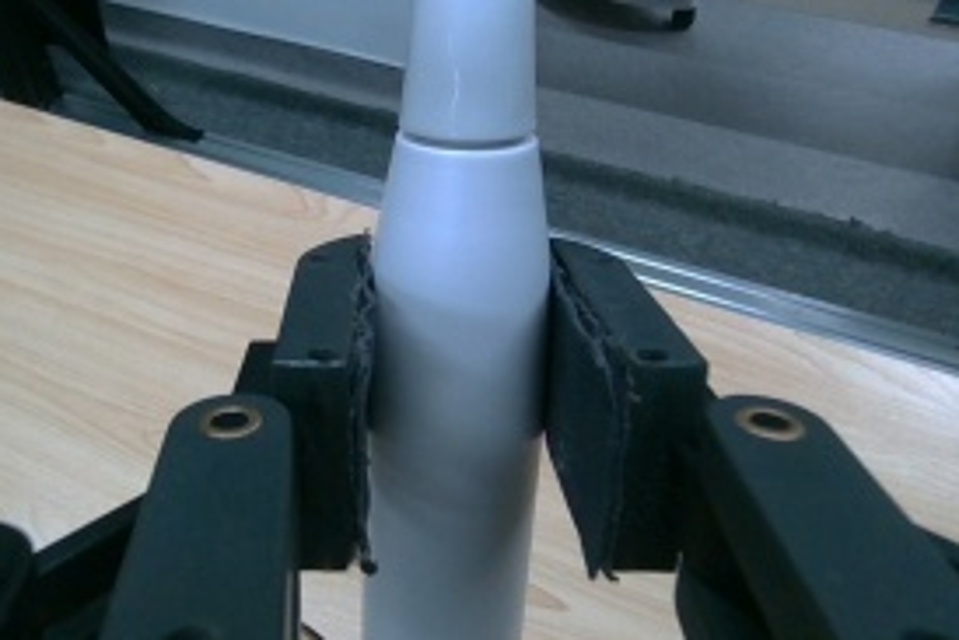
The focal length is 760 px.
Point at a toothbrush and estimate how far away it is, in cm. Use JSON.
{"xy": [460, 267], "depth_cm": 8.7}
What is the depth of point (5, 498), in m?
0.335
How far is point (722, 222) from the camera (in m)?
1.293
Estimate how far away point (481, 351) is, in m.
0.090
